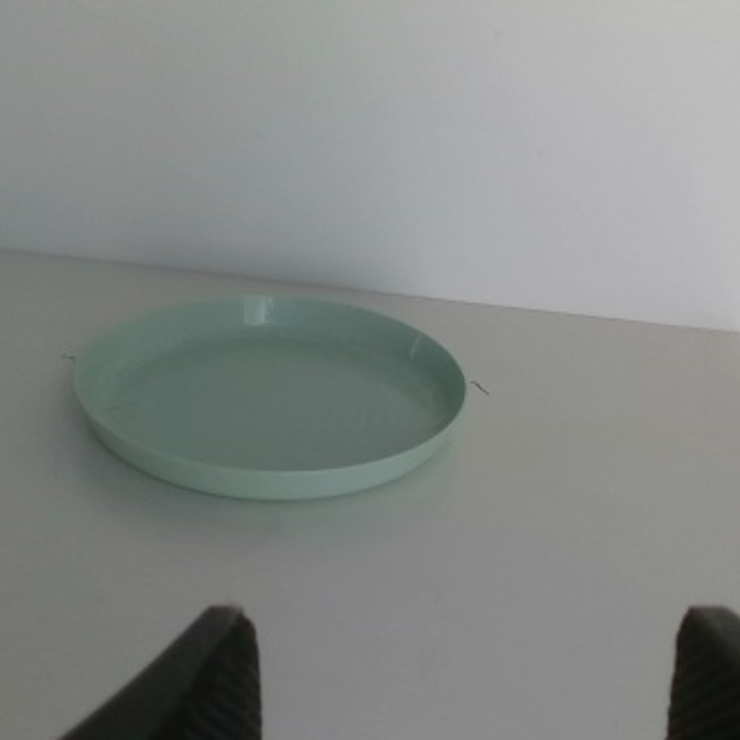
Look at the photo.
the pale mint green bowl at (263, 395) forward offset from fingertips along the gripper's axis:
14.5 inches
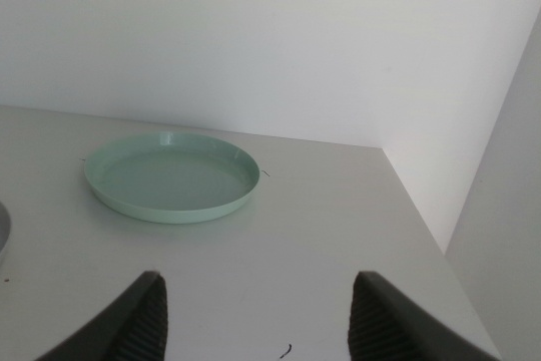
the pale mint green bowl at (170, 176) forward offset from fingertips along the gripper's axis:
14.5 inches
